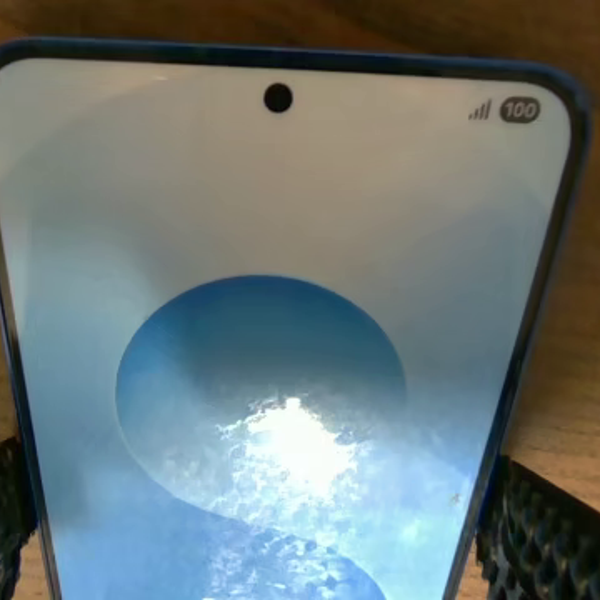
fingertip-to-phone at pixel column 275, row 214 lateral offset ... 0.003 m to the right
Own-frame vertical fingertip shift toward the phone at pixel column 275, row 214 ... up
